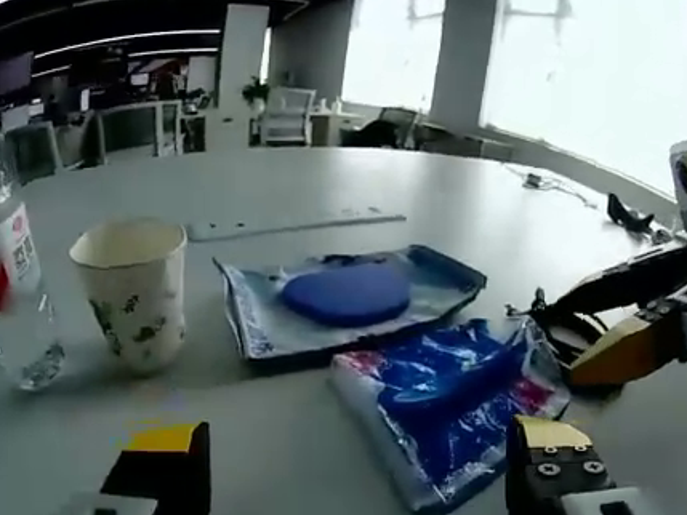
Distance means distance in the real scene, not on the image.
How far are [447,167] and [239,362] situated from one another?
0.901 m

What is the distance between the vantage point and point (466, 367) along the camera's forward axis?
0.186 m

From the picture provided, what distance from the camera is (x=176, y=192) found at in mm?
498

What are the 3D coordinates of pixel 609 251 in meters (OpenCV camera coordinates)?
(0.522, -0.022, 0.520)

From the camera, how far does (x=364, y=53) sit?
3.614 metres

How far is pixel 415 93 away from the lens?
310.5 centimetres

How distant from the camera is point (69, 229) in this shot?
1.147 feet

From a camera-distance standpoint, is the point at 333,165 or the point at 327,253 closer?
the point at 327,253

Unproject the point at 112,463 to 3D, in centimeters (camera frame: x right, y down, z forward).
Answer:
(-11.7, 10.0, 11.7)

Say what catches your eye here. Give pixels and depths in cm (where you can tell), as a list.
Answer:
- flat clear packet (348, 299)
- crinkled blue wrapper (450, 403): 16.0 cm
- paper cup (133, 291): 14.7 cm
- black coiled cable (566, 338)

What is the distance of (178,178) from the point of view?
22.75 inches

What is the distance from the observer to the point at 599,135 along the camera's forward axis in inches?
65.44

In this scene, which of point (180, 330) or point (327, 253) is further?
point (327, 253)

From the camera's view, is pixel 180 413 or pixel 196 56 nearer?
pixel 180 413

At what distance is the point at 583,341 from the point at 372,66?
4.039m

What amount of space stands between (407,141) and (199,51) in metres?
4.512

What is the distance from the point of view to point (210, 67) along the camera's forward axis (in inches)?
193.43

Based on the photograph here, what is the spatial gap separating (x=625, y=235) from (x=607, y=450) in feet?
2.681
